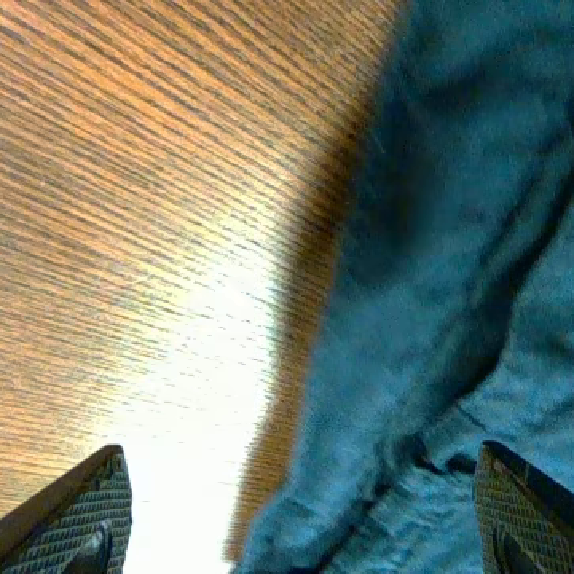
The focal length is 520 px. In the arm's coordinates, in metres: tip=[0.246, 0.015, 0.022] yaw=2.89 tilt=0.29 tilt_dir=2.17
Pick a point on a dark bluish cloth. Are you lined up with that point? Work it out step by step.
Dark bluish cloth: pixel (571, 321)
Going straight down, the gripper lands at: (268, 335)
Error right in the picture ≈ 0.081 m
Error up in the picture ≈ -0.006 m, ignoring height (the point only appears above the landing spot because of the viewpoint)
Picture right, in the arm's axes = (cos(yaw), sin(yaw)) = (cos(2.89), sin(2.89)) = (-0.969, 0.249)
Picture up, in the arm's axes = (-sin(yaw), cos(yaw)) = (-0.249, -0.969)
Move = error right · picture right + error up · picture up = 0.081 · (-0.969, 0.249) + (-0.006) · (-0.249, -0.969) = (-0.077, 0.026) m
New position = tip + move = (0.246, 0.015) + (-0.077, 0.026) = (0.169, 0.041) m
Length of the move = √((-0.077)² + 0.026²) = 0.081 m
Lined up (within 0.02 m)? 0.081 ≥ 0.02, so no
